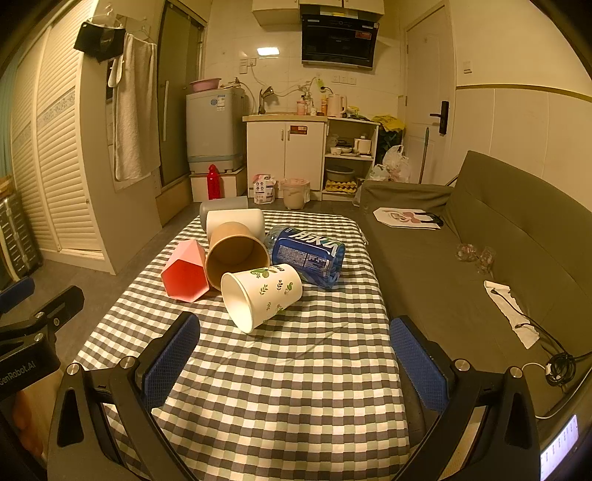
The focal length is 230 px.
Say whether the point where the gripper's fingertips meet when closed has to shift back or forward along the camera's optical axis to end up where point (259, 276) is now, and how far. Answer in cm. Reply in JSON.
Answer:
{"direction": "forward", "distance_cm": 11.6}

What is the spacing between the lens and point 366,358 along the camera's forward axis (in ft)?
0.71

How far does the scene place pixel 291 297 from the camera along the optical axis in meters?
0.26

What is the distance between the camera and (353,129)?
1.94 m

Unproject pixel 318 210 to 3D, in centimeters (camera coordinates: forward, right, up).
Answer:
(188.6, 18.9, 31.4)

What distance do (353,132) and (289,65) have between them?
981 mm

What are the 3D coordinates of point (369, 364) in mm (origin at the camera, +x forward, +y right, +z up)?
(210, 77, -122)

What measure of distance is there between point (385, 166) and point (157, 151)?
75.21 inches

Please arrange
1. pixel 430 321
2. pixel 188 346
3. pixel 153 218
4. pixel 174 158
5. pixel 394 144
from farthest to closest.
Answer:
pixel 394 144
pixel 174 158
pixel 153 218
pixel 430 321
pixel 188 346

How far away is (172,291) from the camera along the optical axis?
0.27m

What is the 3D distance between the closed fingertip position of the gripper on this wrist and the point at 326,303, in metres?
0.17

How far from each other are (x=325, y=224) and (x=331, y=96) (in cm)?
184.8

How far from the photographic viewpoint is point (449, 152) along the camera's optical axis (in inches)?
46.24

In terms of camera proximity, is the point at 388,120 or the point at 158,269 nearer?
the point at 158,269

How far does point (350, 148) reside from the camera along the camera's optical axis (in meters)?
2.00

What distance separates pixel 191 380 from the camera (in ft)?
0.61

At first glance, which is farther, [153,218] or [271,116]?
[271,116]

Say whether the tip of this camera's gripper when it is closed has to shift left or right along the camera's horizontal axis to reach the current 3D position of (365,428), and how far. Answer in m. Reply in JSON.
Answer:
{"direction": "right", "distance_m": 0.060}

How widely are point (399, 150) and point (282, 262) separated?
2088 mm

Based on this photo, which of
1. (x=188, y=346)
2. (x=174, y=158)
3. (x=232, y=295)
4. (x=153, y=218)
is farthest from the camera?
(x=174, y=158)

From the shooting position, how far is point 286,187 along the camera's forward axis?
1.79m

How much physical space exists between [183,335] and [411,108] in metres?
2.34

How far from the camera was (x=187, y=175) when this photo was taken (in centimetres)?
190.7

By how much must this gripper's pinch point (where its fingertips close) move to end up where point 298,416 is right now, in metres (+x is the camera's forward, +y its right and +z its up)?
(0.034, 0.001, -0.113)

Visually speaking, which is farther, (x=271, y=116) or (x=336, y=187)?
(x=336, y=187)

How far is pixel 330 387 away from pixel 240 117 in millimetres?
2202

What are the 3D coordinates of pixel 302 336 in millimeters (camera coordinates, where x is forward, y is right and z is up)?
(245, 7, -100)
